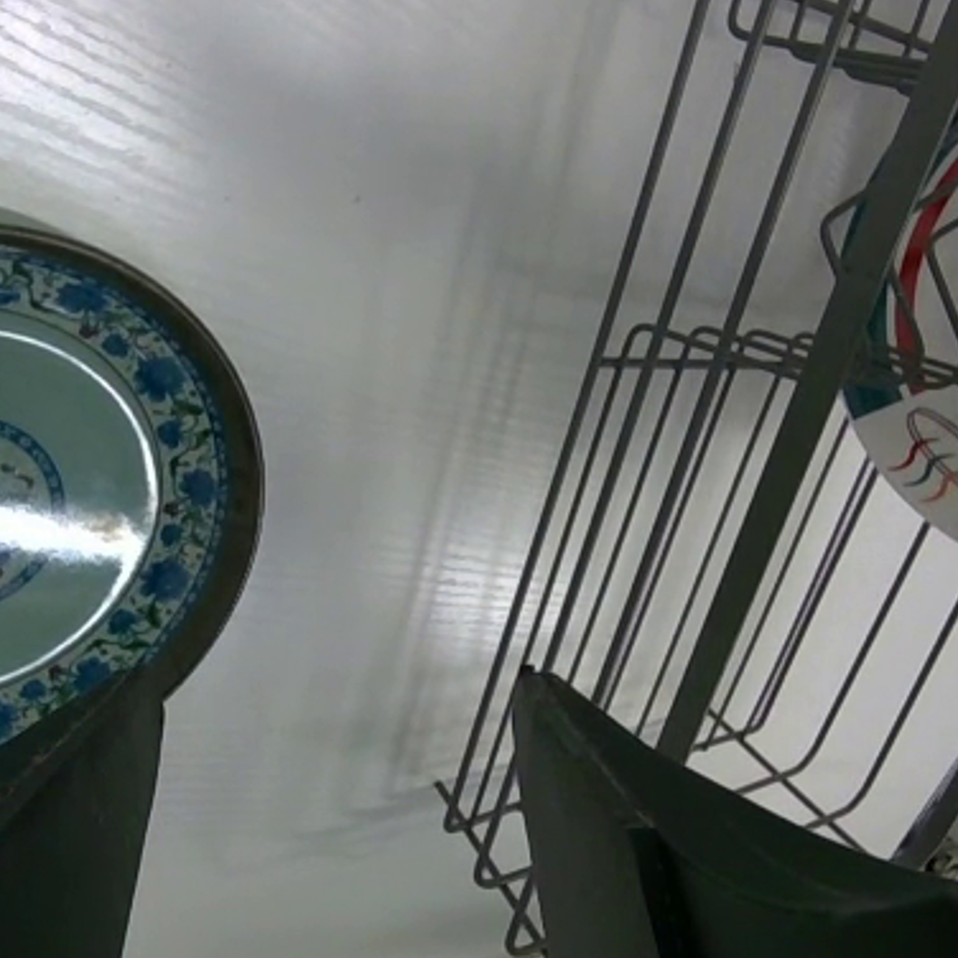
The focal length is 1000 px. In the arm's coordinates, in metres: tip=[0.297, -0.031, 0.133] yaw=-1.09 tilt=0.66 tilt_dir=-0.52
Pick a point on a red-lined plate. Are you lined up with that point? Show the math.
Red-lined plate: pixel (951, 439)
Where the gripper would land if lowered vertically: (54, 418)
Offset right in the image ~ 0.300 m
Offset up in the image ~ -0.055 m
Image right, in the arm's axes = (cos(yaw), sin(yaw)) = (cos(-1.09), sin(-1.09)) = (0.462, -0.887)
Image up, in the arm's axes = (-sin(yaw), cos(yaw)) = (0.887, 0.462)
Move = offset right * image right + offset up * image up = 0.300 * (0.462, -0.887) + (-0.055) * (0.887, 0.462) = (0.090, -0.292) m
New position = tip + move = (0.297, -0.031) + (0.090, -0.292) = (0.387, -0.323) m
Distance to move = sqrt(0.090**2 + (-0.292)**2) = 0.306 m
Lined up (within 0.02 m)? 0.306 >= 0.02, so no
